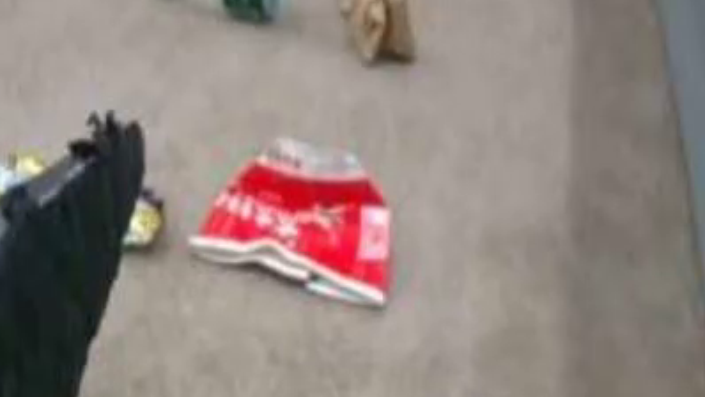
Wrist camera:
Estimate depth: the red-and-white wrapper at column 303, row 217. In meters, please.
0.743m
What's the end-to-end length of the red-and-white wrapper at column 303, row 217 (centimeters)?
15.1cm
